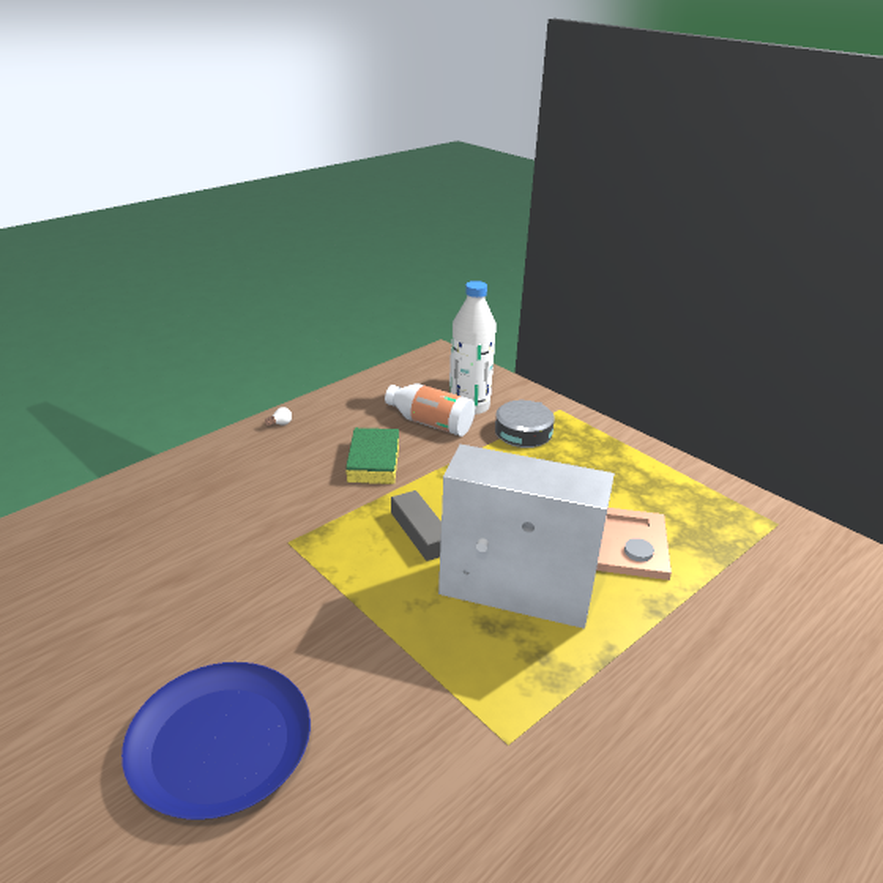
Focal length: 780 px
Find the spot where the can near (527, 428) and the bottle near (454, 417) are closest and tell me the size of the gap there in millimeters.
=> 33
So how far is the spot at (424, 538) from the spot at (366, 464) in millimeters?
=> 170
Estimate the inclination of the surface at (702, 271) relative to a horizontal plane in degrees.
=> 90
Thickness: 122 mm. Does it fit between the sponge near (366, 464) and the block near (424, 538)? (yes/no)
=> No
